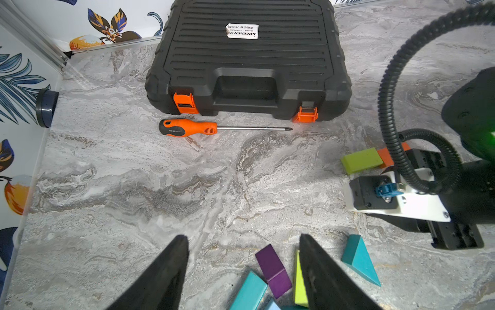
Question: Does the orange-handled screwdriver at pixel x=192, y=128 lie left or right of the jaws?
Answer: I'm going with left.

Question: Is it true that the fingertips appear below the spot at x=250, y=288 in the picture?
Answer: No.

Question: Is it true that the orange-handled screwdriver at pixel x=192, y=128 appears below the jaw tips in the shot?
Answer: No.

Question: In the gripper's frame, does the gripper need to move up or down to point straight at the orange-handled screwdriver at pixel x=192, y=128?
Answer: The gripper should go down.

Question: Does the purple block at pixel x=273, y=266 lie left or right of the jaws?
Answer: I'm going with right.

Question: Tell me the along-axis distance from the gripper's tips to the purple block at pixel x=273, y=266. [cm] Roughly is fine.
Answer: 8cm or so.

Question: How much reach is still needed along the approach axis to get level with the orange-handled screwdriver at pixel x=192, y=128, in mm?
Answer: Looks like 248mm.

